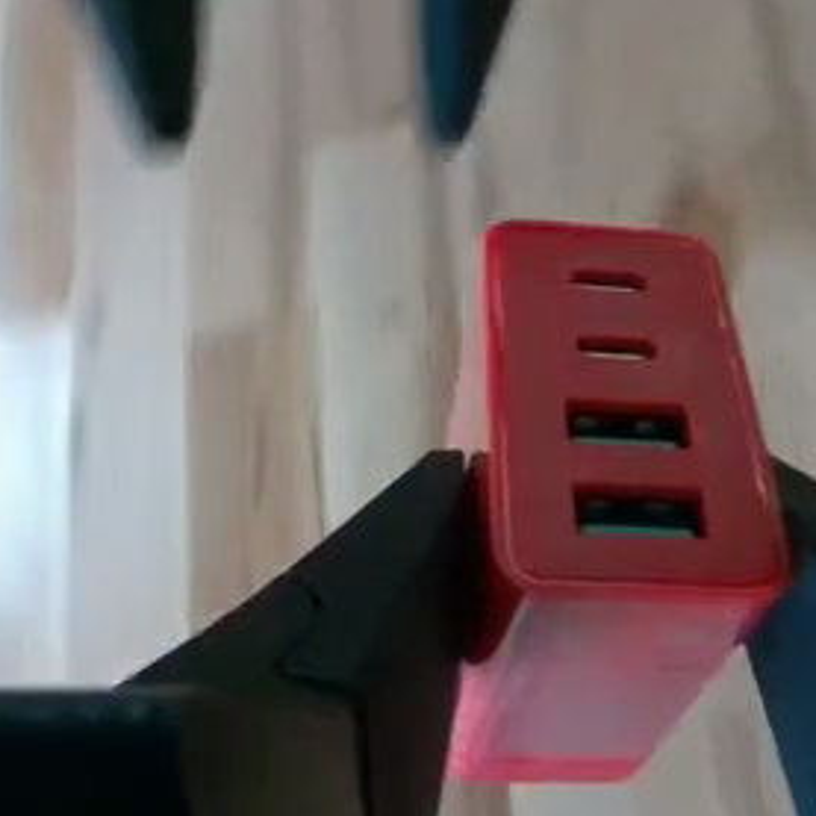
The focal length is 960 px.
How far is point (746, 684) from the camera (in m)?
0.208
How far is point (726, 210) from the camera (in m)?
0.236
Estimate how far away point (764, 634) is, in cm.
9.3
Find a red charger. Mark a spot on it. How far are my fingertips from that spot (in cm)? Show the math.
Where the fingertips would meet: pixel (604, 513), depth ≈ 11.0 cm
Red charger: pixel (637, 575), depth ≈ 8.3 cm
Forward = object depth − fingertip depth = 8.3 − 11.0 = -2.7 cm
Right of the fingertips ≈ 0.1 cm
Down from the fingertips ≈ 0.1 cm
Distance = √(forward² + right² + down²) = √((-2.7)² + 0.1² + 0.1²) = 2.7 cm
